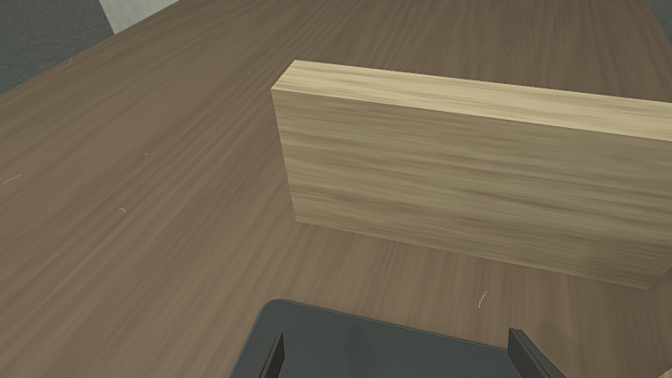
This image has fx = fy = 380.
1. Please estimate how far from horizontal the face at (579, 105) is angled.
0 degrees.
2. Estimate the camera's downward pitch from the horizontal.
43 degrees.
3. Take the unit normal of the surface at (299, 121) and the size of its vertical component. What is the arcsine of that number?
0 degrees.
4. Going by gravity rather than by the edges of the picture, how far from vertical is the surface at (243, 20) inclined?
90 degrees.
